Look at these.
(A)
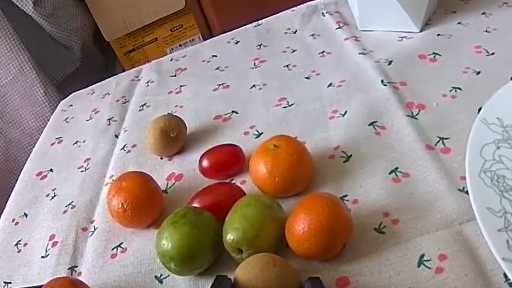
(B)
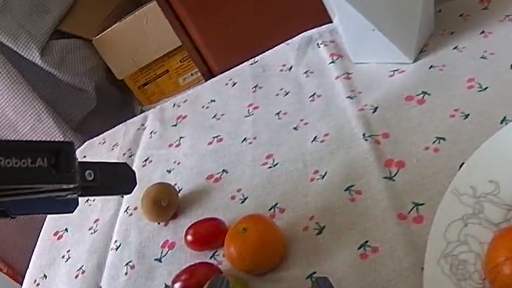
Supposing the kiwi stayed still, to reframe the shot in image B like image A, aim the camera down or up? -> down
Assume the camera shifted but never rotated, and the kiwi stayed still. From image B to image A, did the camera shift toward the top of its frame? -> no
